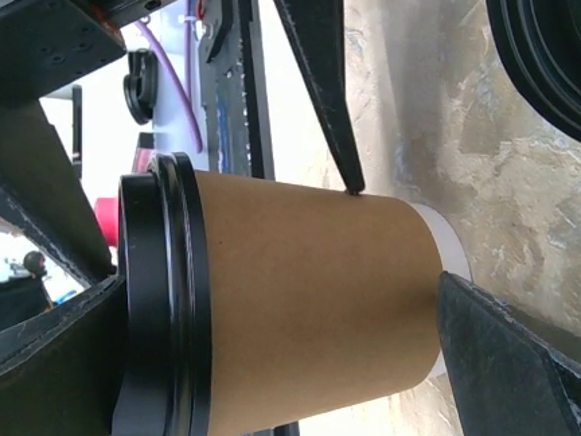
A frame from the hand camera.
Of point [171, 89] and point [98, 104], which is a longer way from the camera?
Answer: point [98, 104]
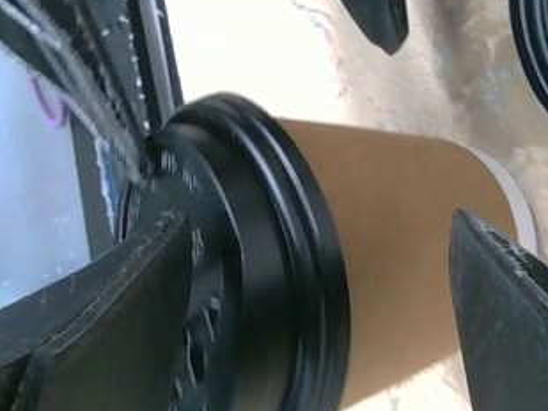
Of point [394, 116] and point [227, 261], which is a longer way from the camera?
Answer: point [394, 116]
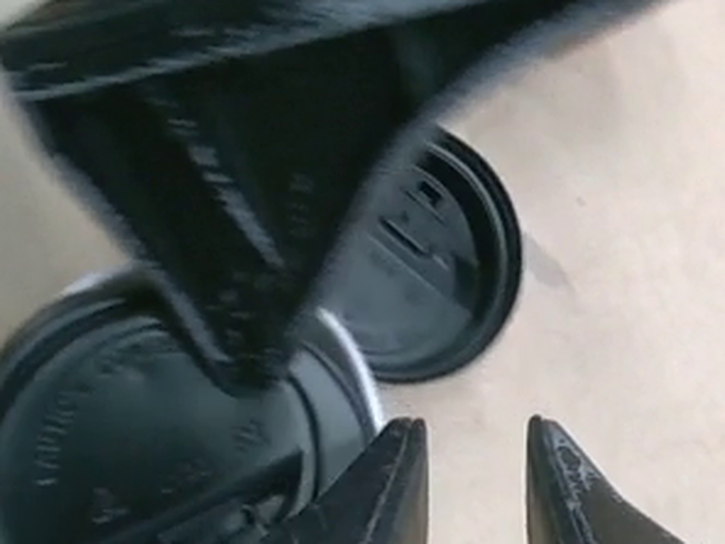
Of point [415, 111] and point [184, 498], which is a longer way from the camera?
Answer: point [184, 498]
